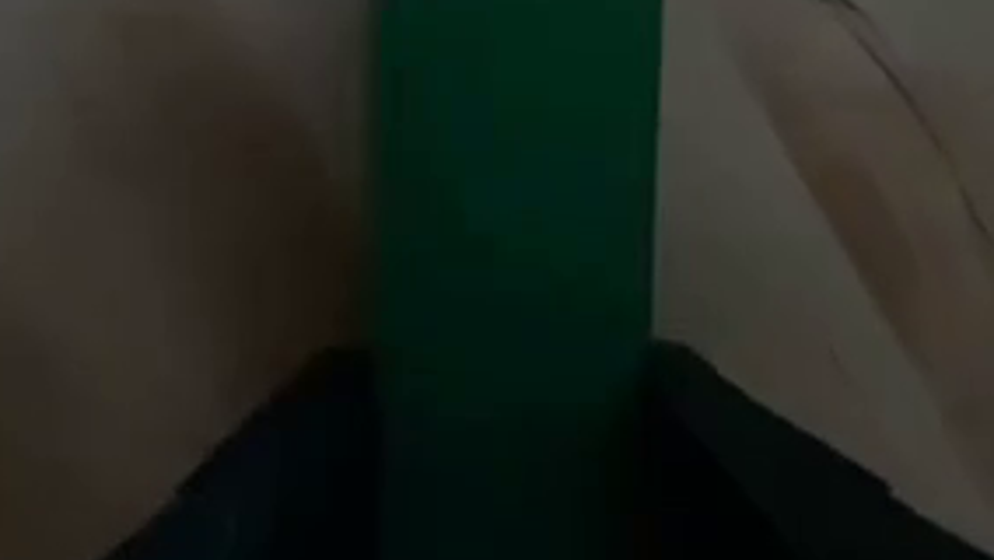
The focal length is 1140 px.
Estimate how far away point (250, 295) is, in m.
0.101
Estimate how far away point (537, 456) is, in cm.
9.5
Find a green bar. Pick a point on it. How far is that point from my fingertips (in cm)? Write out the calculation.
Where the fingertips would meet: pixel (494, 391), depth: about 10.9 cm
Green bar: pixel (516, 5), depth: about 9.3 cm
Ahead = object depth - fingertip depth = 9.3 - 10.9 = -1.6 cm
Right of the fingertips: about 0.0 cm
Down from the fingertips: about -3.4 cm
Distance = sqrt(ahead^2 + right^2 + down^2) = sqrt((-1.6)^2 + 0.0^2 + (-3.4)^2) = 3.8 cm
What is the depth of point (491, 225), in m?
0.093
